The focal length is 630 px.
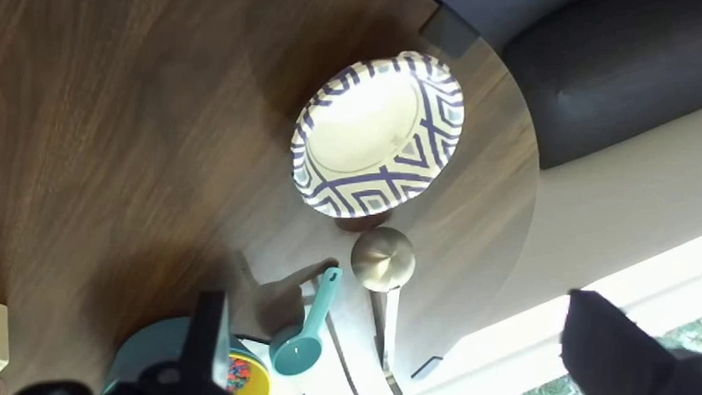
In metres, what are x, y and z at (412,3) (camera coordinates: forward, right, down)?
(0.479, 0.044, -0.143)

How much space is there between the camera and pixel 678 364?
0.417 feet

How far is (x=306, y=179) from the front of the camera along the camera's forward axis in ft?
1.668

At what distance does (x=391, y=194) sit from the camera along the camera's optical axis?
1.806 feet

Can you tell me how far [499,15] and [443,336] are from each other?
79.1cm

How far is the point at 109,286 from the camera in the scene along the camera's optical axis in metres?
0.552

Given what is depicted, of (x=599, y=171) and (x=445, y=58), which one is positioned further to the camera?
(x=599, y=171)

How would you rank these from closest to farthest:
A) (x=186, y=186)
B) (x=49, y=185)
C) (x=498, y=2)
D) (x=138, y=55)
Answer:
(x=138, y=55), (x=49, y=185), (x=186, y=186), (x=498, y=2)

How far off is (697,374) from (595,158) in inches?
59.22

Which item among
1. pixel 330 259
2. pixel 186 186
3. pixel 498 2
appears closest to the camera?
pixel 186 186

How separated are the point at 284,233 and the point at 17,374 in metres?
0.303

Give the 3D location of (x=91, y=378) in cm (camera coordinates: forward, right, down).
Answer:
(62.9, -27.5, 19.2)

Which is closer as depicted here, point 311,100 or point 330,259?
point 311,100

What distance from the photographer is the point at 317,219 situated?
60.2cm

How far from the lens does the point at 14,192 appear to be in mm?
447

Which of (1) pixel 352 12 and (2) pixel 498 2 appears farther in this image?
(2) pixel 498 2

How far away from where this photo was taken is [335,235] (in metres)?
0.629

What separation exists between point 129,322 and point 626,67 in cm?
117.3

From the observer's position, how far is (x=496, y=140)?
0.623 meters

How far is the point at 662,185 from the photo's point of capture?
4.803 feet

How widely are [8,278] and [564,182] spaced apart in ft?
4.205

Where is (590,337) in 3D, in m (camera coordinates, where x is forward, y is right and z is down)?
(0.152, 0.055, 0.033)

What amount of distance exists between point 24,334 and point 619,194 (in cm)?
129.3
